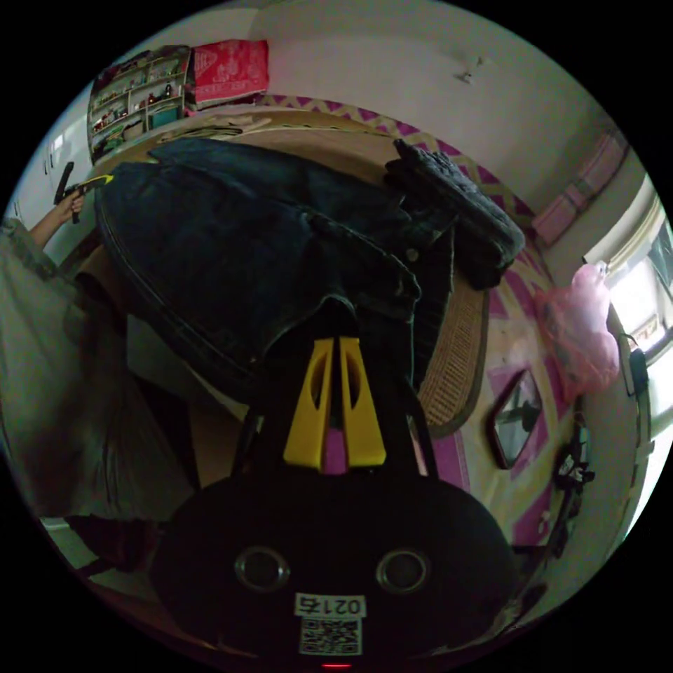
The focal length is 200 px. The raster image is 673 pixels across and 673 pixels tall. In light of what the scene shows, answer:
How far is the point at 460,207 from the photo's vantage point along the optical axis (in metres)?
0.300

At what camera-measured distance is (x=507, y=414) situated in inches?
9.37

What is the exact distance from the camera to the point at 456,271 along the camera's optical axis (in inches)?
13.32

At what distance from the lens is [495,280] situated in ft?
1.013

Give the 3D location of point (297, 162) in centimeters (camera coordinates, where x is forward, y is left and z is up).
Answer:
(35.7, 10.0, 42.2)

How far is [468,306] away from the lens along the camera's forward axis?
310 mm

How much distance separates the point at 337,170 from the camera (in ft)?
1.328

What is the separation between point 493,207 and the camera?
0.345 metres

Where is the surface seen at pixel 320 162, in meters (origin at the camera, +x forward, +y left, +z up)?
(0.409, 0.051, 0.481)

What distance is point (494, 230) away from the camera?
0.933 feet

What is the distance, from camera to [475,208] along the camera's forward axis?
0.958 ft

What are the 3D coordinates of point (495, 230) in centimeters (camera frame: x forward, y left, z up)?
(28.4, -30.6, 21.5)

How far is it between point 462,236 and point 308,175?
339 millimetres
